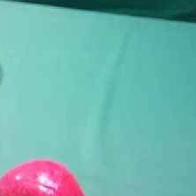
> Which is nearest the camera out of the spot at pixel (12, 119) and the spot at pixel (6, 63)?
the spot at pixel (12, 119)
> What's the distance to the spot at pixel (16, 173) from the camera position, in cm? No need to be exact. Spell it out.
thirty-three centimetres
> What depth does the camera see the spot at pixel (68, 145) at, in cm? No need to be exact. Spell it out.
forty-seven centimetres
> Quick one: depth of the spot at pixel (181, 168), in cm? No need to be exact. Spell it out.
forty-four centimetres
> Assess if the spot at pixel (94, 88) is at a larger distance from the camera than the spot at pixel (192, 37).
no
